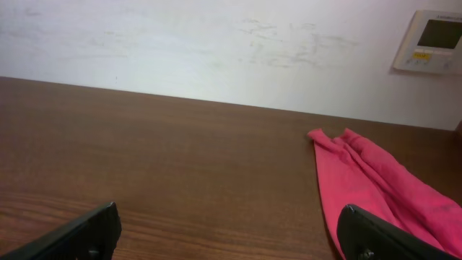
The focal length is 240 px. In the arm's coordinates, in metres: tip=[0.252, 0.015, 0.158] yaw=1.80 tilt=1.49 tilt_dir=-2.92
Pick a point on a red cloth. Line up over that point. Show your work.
Red cloth: at (364, 180)
Spot straight below the gripper: below the picture
Gap right in the picture ~ 0.230 m
Gap up in the picture ~ 0.220 m
Picture right, in the arm's axes = (cos(yaw), sin(yaw)) = (cos(1.80), sin(1.80)) = (-0.227, 0.974)
Picture up, in the arm's axes = (-sin(yaw), cos(yaw)) = (-0.974, -0.227)
Move = gap right * picture right + gap up * picture up = 0.230 * (-0.227, 0.974) + 0.220 * (-0.974, -0.227) = (-0.266, 0.174) m
Target = tip + move = (0.252, 0.015) + (-0.266, 0.174) = (-0.014, 0.189) m
Distance to move = sqrt((-0.266)**2 + 0.174**2) = 0.318 m
Lined up to begin with (within 0.02 m)? 0.318 >= 0.02, so no
